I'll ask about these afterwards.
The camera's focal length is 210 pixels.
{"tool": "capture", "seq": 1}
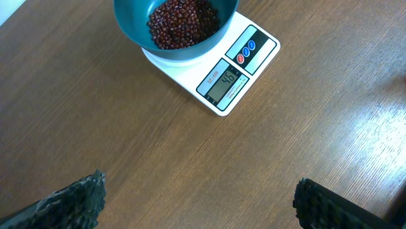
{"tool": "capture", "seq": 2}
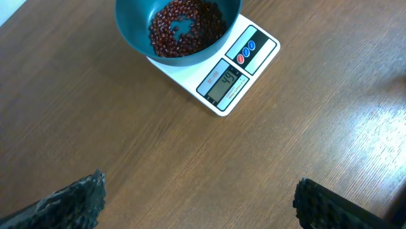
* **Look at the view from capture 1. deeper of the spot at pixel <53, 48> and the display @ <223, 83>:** the spot at pixel <53, 48>
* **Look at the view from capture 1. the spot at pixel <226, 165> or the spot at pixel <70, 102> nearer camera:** the spot at pixel <226, 165>
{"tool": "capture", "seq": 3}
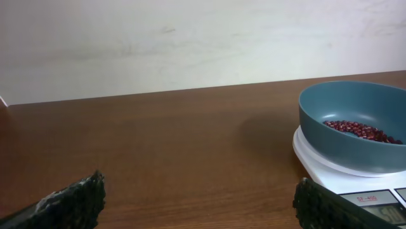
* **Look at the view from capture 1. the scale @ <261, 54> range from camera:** 325 millimeters
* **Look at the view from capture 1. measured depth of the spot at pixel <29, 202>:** 337 millimeters
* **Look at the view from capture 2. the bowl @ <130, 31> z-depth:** 286 millimeters
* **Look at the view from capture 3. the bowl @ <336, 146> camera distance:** 246 millimeters
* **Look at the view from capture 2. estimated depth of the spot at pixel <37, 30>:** 411 millimeters
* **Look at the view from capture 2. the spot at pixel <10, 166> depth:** 356 millimeters
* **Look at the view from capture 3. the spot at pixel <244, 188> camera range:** 299 millimeters
